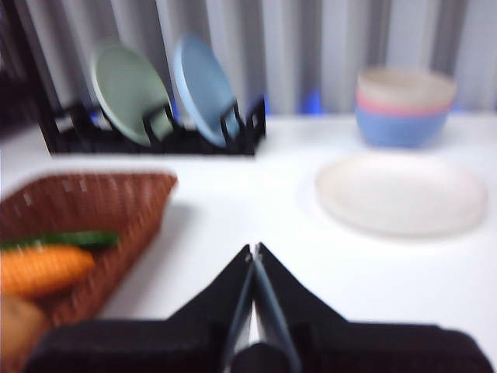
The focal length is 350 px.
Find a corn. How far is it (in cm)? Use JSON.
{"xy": [35, 272], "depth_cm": 30.0}
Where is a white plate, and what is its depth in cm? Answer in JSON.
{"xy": [390, 193], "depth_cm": 46.8}
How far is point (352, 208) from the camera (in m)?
0.441
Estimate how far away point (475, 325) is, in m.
0.287
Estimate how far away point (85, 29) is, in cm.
83.0
